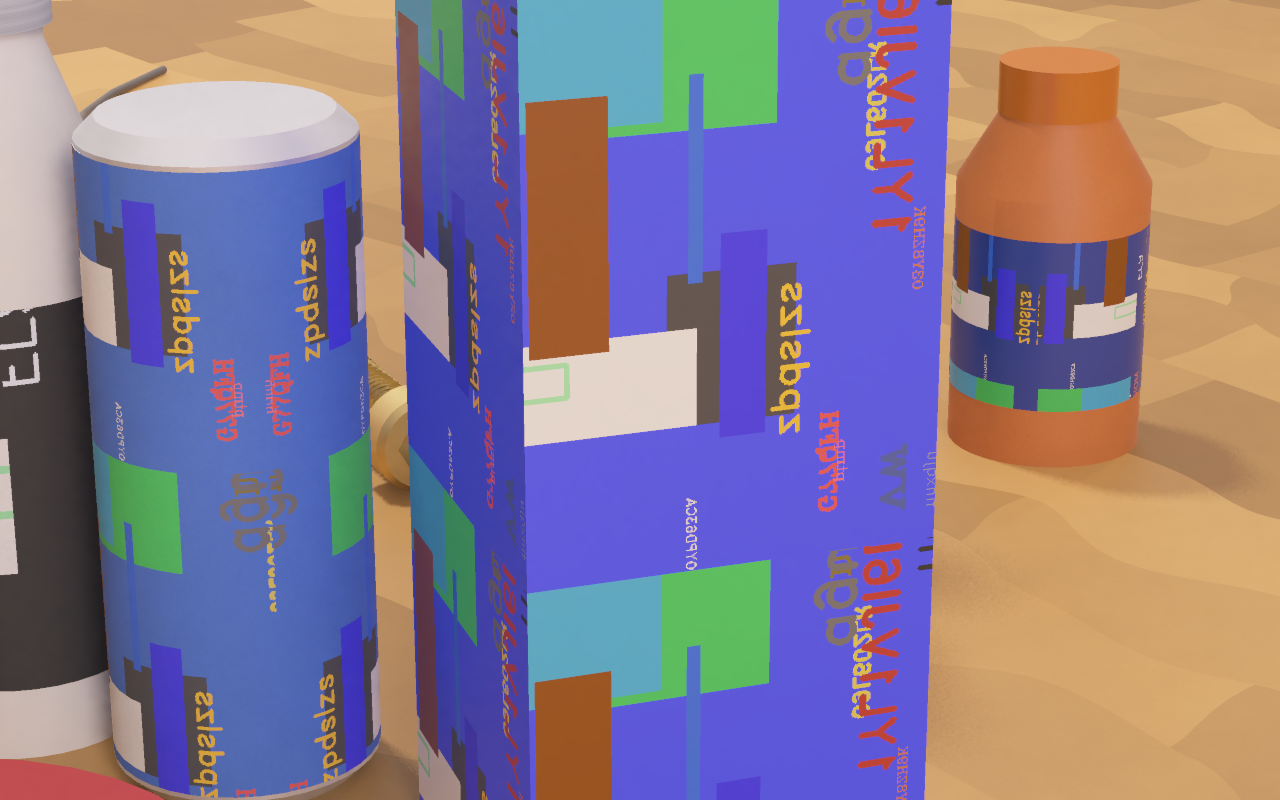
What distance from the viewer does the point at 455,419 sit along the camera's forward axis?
1.627 feet

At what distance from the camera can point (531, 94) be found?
43.8 centimetres

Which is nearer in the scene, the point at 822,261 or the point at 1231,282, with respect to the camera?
the point at 822,261

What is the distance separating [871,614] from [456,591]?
0.074 m

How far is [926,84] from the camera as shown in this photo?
0.460 metres

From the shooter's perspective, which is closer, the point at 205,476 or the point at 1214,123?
the point at 205,476

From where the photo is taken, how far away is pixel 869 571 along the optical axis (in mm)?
485

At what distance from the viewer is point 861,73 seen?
456 mm

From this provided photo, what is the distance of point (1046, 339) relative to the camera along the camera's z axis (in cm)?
72.6

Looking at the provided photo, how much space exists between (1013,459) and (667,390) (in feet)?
0.959

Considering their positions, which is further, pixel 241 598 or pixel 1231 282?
pixel 1231 282

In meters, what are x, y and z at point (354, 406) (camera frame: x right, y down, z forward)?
(-0.054, 0.001, 0.550)

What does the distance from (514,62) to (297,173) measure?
96 millimetres

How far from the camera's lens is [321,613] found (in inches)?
21.77

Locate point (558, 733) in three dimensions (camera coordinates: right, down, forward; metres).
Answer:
(-0.013, 0.055, 0.475)

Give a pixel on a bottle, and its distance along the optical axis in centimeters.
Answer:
[1050, 269], 72.0 centimeters

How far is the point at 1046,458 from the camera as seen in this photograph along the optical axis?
737mm
